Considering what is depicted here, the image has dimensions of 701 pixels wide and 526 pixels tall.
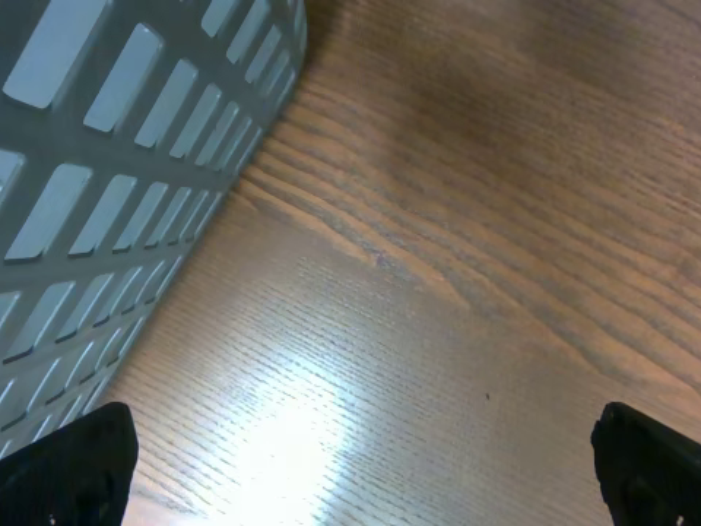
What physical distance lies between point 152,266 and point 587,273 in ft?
0.74

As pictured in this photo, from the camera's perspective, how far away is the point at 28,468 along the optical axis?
0.07m

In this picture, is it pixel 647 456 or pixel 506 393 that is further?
pixel 506 393

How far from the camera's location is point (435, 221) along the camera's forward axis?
27.2 centimetres

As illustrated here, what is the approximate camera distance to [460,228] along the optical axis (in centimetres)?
27.0

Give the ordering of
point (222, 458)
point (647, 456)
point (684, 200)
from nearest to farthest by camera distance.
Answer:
point (647, 456) < point (684, 200) < point (222, 458)

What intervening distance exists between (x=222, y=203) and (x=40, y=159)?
184 mm

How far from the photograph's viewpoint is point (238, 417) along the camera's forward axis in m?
0.29

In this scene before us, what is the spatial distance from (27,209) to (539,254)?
24.0cm

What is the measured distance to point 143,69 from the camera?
117 millimetres

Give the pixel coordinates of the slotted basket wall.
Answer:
(66, 176)

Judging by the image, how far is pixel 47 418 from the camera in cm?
19.9

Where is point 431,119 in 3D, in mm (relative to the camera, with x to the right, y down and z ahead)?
(47, -82, 270)

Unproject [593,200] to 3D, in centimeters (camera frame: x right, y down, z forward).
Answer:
(13.6, -3.5, 26.2)

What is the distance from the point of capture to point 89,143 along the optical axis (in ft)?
0.37

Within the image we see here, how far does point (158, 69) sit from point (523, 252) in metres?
0.21

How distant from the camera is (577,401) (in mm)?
265

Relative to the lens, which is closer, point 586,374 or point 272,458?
point 586,374
